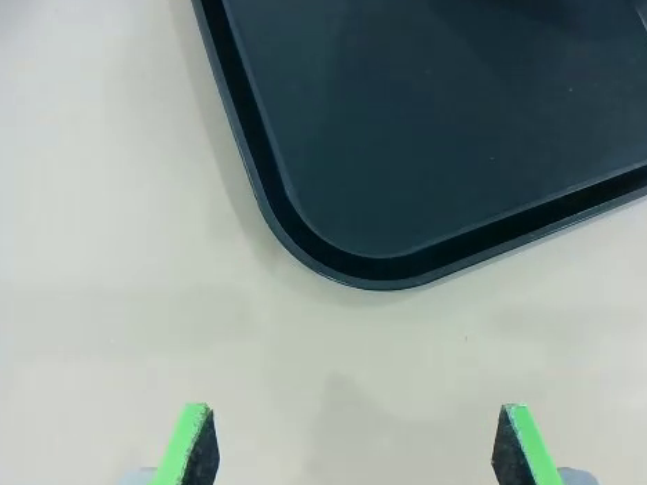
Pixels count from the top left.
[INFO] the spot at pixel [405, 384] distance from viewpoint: 24 cm
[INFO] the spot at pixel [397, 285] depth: 23 cm
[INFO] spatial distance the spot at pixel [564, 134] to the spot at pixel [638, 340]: 13 cm
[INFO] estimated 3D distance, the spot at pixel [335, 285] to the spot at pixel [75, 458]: 17 cm
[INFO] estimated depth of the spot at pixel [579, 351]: 24 cm
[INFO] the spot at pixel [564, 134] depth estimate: 24 cm
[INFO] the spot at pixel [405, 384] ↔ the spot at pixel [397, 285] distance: 5 cm
